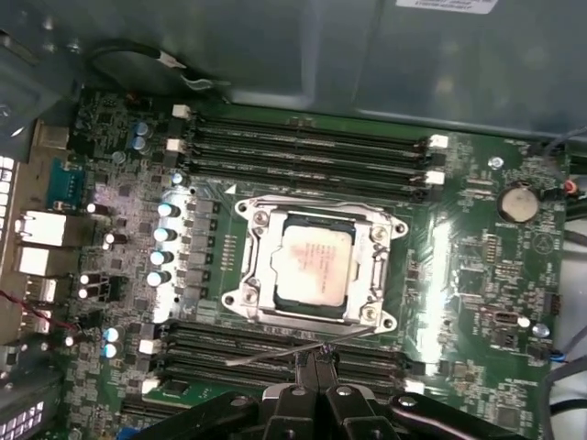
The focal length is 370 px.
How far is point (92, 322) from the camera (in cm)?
21.4
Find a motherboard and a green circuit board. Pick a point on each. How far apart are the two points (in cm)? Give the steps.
Motherboard: pixel (260, 229), depth ≈ 21.8 cm
Green circuit board: pixel (471, 284), depth ≈ 21.4 cm
Gap in the image plane ≈ 13.0 cm
Depth gap = 21.8 - 21.4 = 0.4 cm
Distance = √(gap in the image plane² + depth gap²) = √(13.0² + 0.4²) = 13.0 cm
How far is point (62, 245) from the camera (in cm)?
19.7
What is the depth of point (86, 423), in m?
0.218
